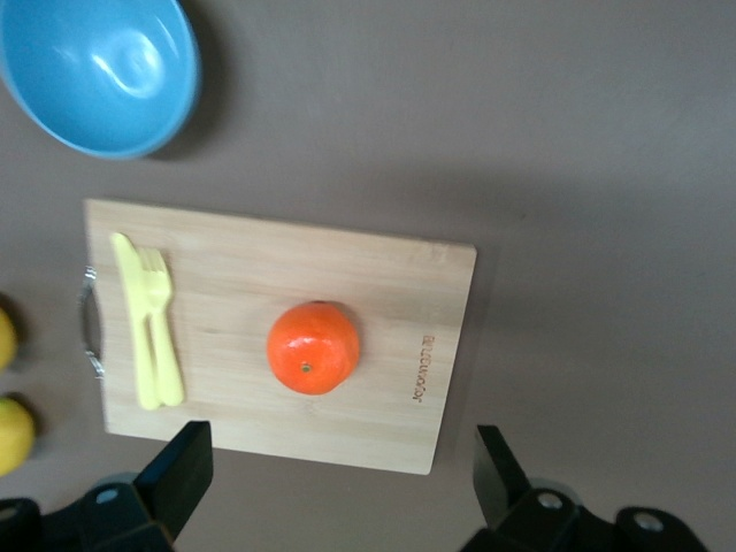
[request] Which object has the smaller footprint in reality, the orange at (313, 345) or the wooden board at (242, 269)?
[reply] orange
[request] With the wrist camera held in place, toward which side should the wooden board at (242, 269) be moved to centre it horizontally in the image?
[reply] right
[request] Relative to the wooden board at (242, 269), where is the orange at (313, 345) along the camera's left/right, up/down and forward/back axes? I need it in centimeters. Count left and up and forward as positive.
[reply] (-7, -6, -4)
